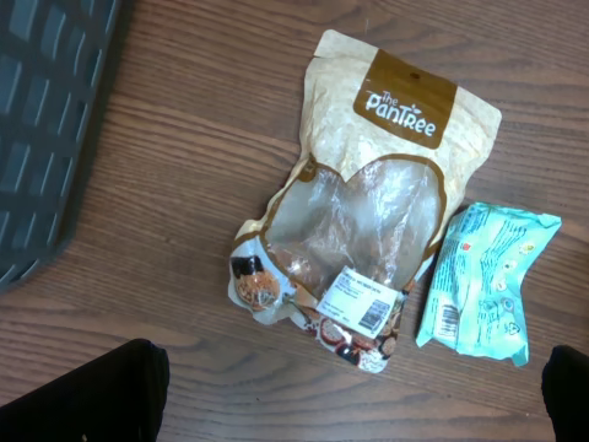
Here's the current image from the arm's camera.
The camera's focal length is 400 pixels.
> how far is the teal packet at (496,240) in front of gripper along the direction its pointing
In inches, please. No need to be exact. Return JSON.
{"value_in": 7}
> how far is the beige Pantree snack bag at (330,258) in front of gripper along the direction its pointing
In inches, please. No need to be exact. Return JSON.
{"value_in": 7}
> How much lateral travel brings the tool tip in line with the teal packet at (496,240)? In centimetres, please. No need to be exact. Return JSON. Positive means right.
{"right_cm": 10}
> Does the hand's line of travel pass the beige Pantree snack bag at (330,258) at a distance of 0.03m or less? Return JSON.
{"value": false}
